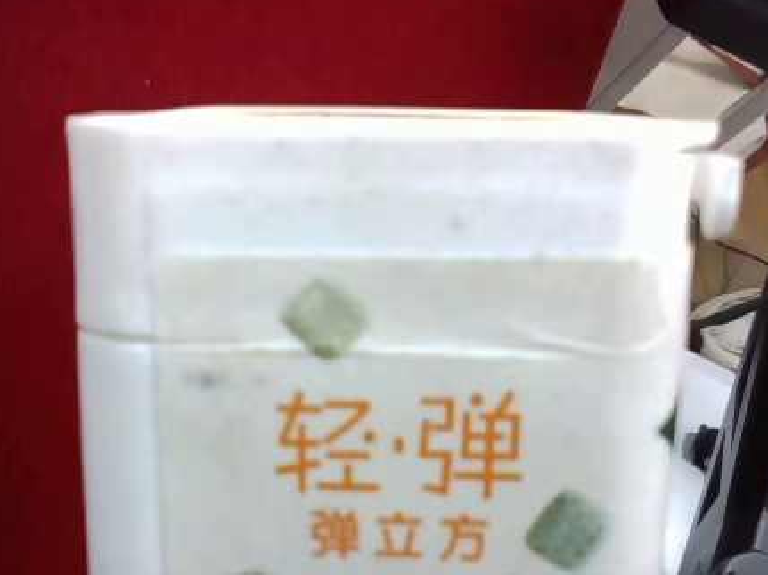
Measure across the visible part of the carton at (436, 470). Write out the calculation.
True span ≈ 4.1 cm
Edges: (84, 470), (667, 470)
Span in pixels = 667 − 84 = 583 px
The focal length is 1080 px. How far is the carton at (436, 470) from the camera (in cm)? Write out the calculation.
Distance = focal length × true span ÷ span in pixels = 1080 × 4.1 ÷ 583 = 7.6 cm
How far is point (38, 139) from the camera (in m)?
0.400
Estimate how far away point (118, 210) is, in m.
0.072
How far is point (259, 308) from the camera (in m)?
0.072
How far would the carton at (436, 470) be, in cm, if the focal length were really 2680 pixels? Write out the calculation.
Distance = focal length × true span ÷ span in pixels = 2680 × 4.1 ÷ 583 = 18.8 cm
